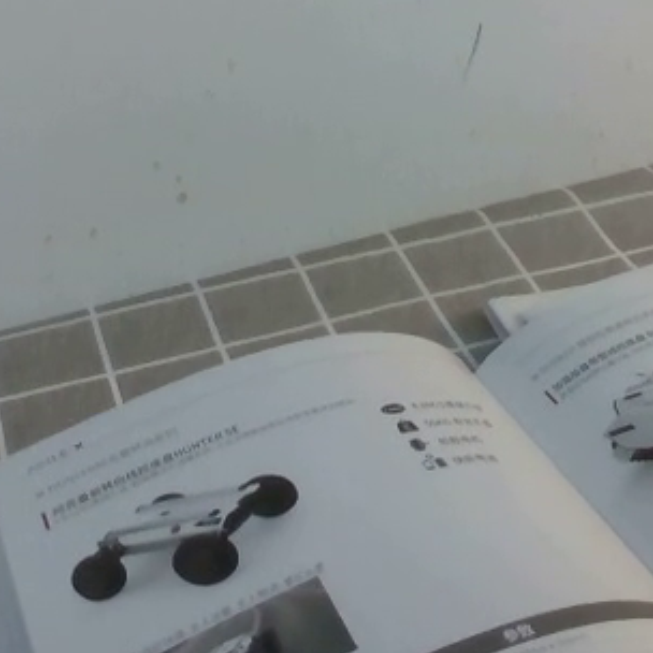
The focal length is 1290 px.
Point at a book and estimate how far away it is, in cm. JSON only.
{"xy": [344, 548], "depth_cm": 41.0}
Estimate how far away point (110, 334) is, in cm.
60.1
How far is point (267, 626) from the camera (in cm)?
39.1
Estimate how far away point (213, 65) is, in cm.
56.7
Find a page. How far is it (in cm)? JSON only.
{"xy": [417, 598], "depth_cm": 39.0}
